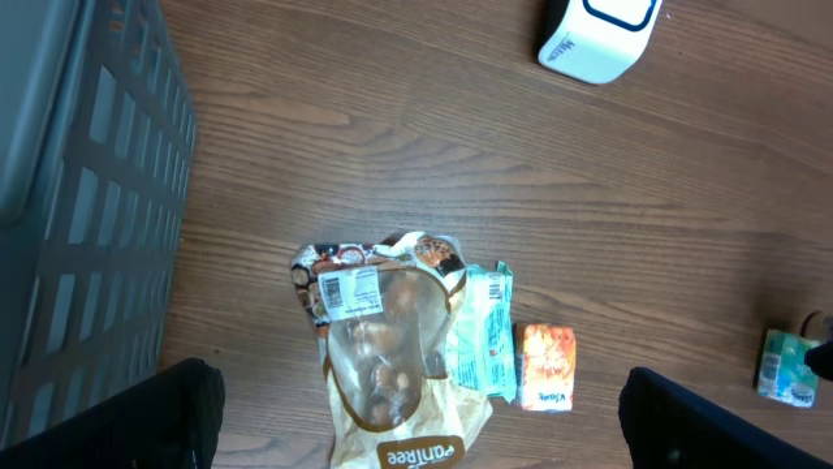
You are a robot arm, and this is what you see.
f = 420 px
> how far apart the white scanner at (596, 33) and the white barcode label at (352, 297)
Around 32 centimetres
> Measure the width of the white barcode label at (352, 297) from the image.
Around 5 centimetres
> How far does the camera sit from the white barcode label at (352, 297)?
Around 34 centimetres
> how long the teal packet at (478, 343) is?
Around 11 centimetres
